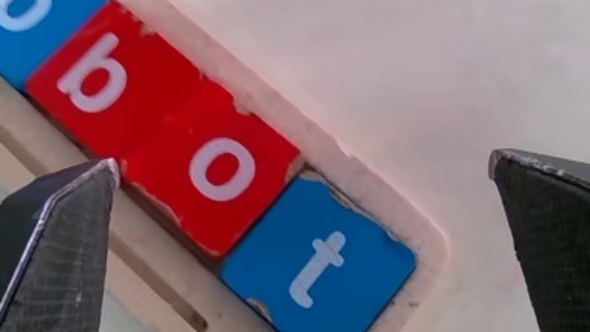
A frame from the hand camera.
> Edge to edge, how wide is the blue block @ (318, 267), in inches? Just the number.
1.3
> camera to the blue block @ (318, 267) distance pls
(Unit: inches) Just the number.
5.2
